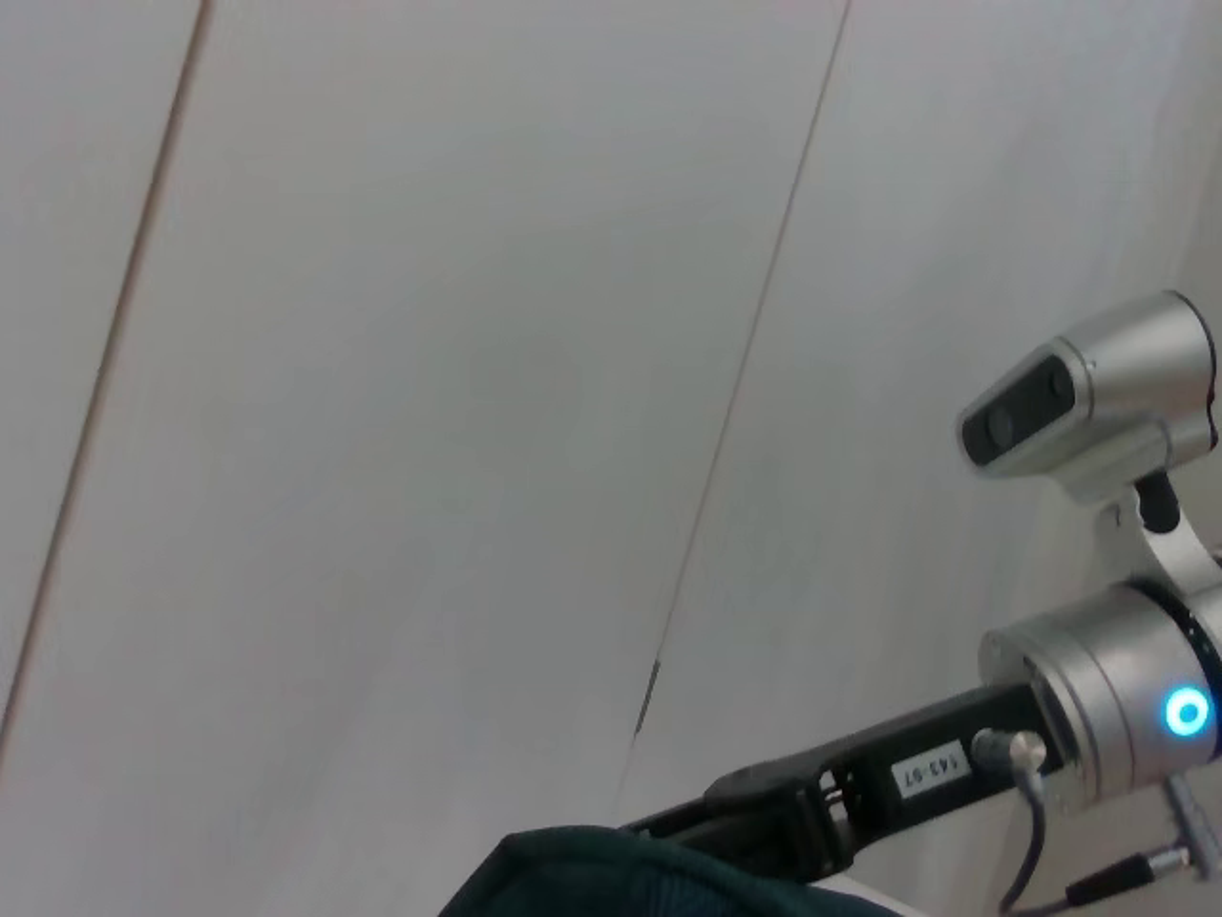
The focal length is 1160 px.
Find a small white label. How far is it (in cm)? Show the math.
Pixel: (928, 772)
Opposite edges: (895, 783), (965, 756)
Size in pixels = √((965 - 895)² + (783 - 756)²) = 75 px
Actual size ≈ 2.8 cm
Distance = focal length · actual size / size in pixels = 1160 · 2.8 / 75 = 43.3 cm
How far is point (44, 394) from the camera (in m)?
0.323
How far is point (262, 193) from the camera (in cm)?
36.4
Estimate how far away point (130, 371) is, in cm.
34.3
